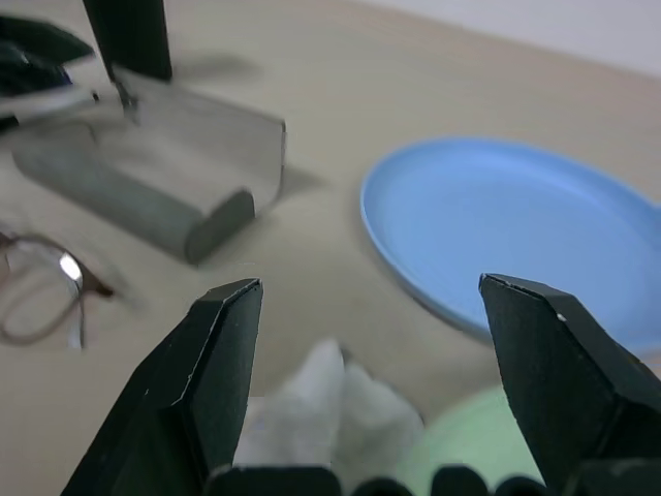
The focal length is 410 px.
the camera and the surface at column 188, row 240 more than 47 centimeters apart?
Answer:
No
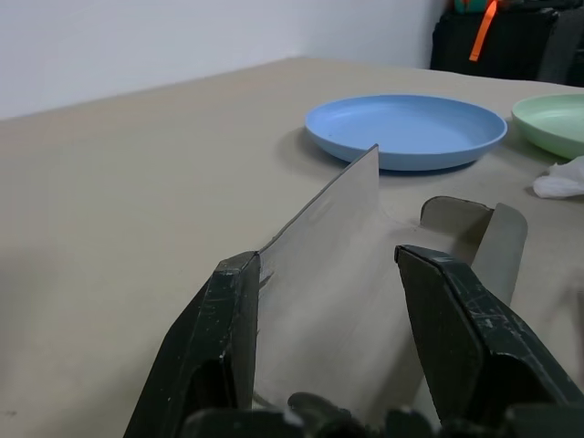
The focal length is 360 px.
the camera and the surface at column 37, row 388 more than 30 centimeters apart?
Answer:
No
